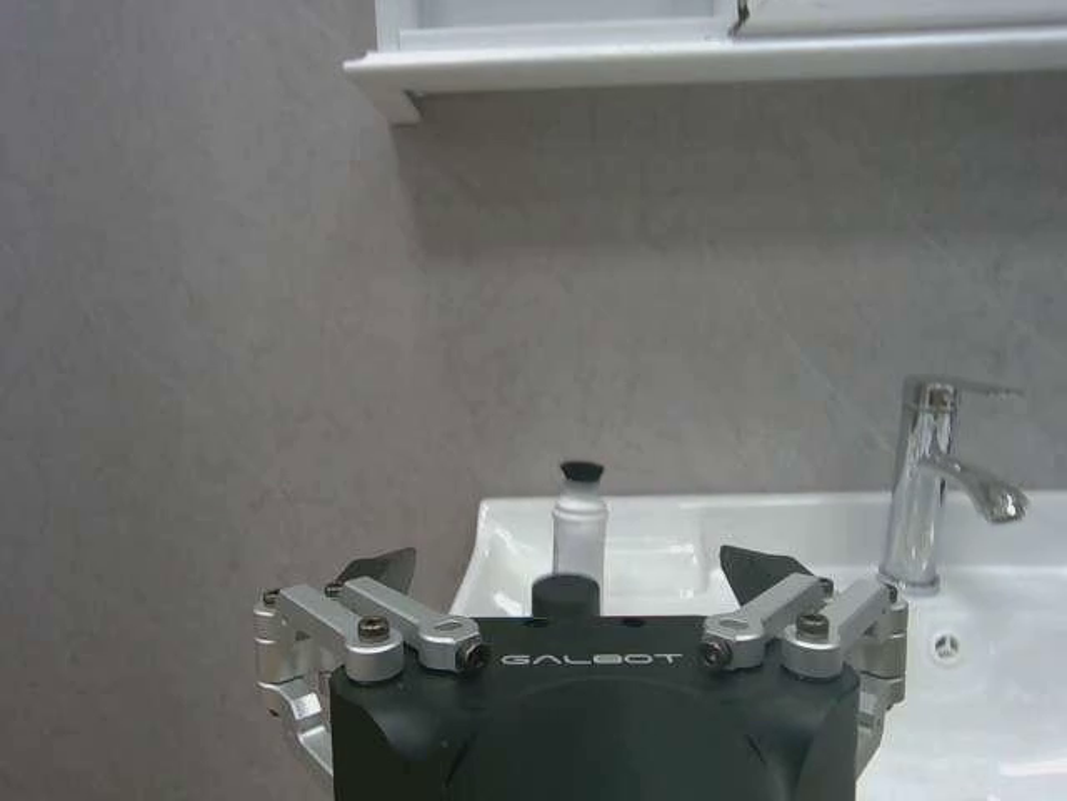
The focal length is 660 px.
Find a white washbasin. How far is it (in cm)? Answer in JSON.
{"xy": [976, 733], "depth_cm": 50.9}
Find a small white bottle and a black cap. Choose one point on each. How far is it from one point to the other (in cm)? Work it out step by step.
Small white bottle: at (579, 516), depth ≈ 45.7 cm
Black cap: at (579, 471), depth ≈ 46.7 cm
Difference in the image plane ≈ 3.0 cm
Depth difference = 46.7 - 45.7 = 1.0 cm
Distance = sqrt(difference in the image plane^2 + depth difference^2) = sqrt(3.0^2 + 1.0^2) = 3.2 cm
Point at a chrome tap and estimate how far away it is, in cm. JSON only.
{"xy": [927, 463], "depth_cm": 53.7}
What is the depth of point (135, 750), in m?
0.717
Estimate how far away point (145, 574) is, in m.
0.680
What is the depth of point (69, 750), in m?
0.719
